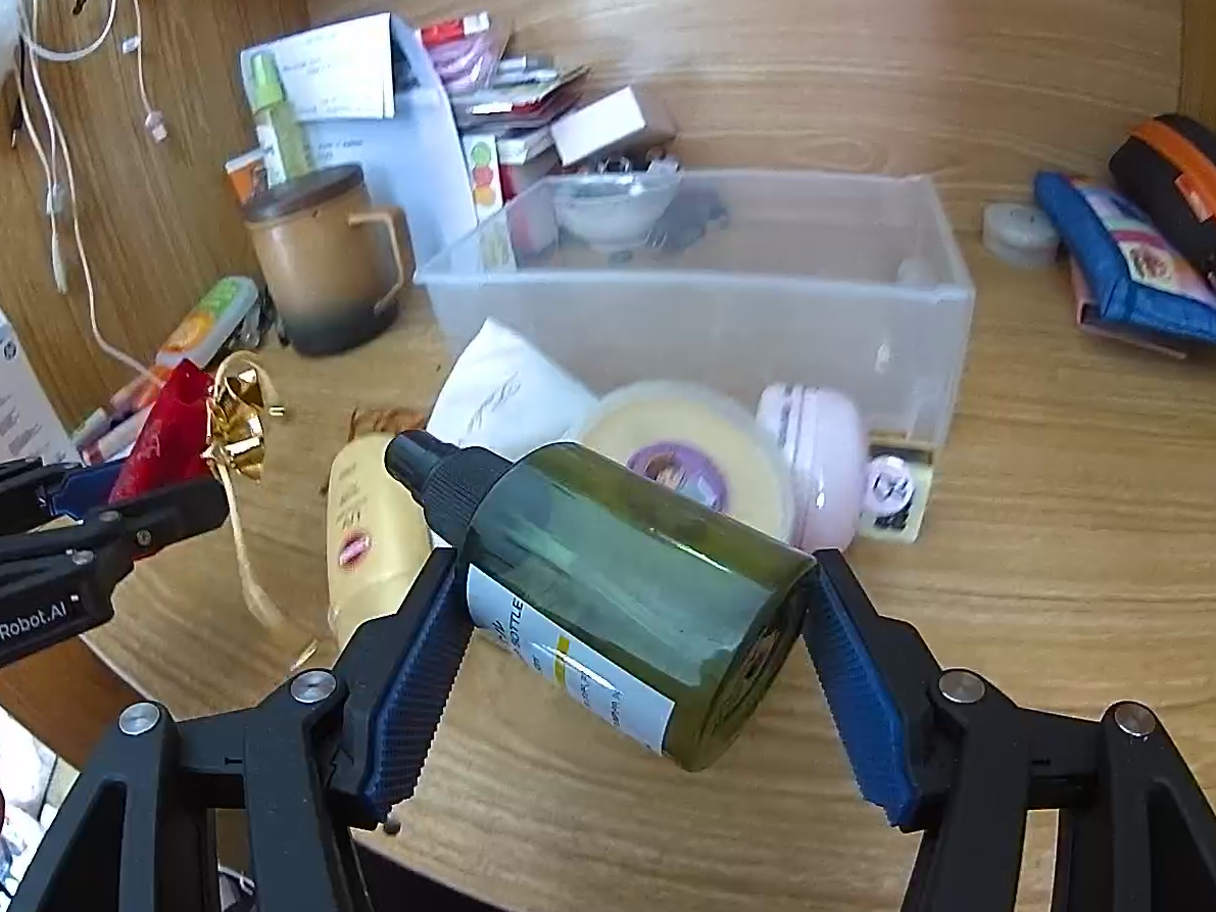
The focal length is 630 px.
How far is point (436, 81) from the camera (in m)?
0.377
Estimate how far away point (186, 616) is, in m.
0.221
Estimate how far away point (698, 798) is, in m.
0.156
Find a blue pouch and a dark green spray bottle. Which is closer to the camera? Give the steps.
Blue pouch: pixel (1138, 282), depth ≈ 26.3 cm
Dark green spray bottle: pixel (633, 595), depth ≈ 9.3 cm
Comparison: 9.3 < 26.3
Answer: dark green spray bottle
